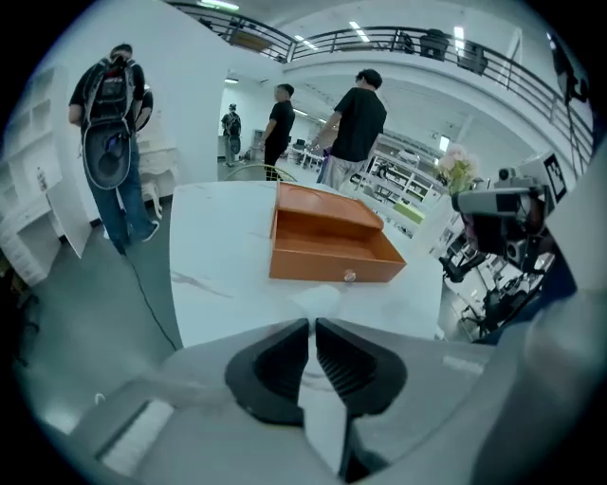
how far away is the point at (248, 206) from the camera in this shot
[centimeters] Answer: I'd say 34.5 cm.
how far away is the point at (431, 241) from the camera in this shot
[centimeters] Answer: About 35.2 cm.
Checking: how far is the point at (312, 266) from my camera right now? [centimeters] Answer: That's 19.4 cm.
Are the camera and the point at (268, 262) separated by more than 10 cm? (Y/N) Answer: Y
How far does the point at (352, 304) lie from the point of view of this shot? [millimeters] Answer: Approximately 203 mm.
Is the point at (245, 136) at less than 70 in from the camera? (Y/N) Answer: N
